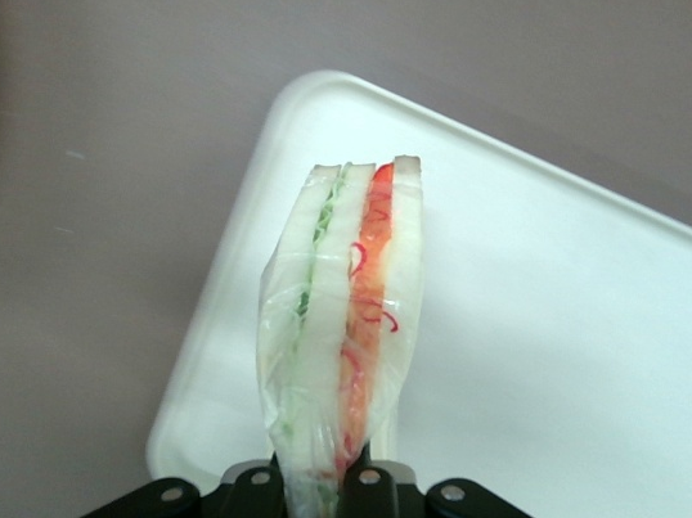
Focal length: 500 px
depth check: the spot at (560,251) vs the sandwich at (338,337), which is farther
The spot at (560,251) is further away.
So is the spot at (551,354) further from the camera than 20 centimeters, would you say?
Yes.
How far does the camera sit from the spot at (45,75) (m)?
The camera is 0.283 meters from the spot at (45,75).
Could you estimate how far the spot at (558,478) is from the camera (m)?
The depth is 0.304 meters.
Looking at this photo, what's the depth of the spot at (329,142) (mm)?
Roughly 283 millimeters.
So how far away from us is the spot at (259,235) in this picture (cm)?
28.9 centimeters, roughly.
